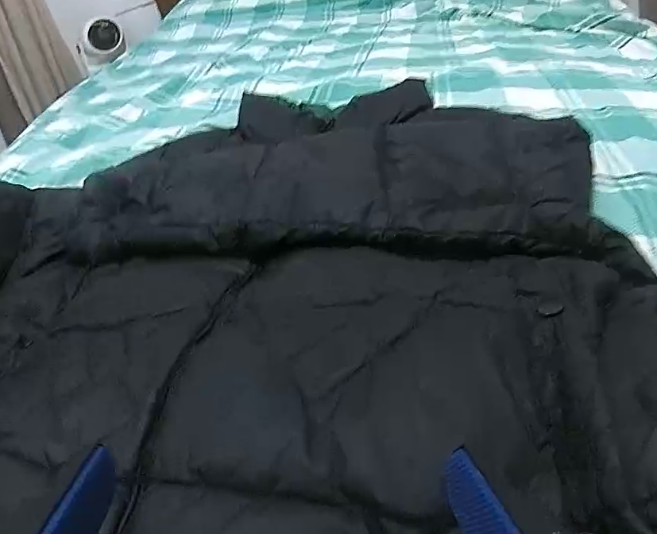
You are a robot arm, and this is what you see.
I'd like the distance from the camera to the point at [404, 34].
approximately 104.8 cm
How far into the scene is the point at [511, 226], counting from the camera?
approximately 30.7 cm
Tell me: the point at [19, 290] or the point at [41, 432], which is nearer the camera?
the point at [41, 432]
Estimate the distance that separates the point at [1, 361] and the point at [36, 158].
approximately 61.7 cm
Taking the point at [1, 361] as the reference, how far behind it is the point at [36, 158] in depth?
approximately 47.6 cm
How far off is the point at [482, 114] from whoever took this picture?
approximately 46.7 cm
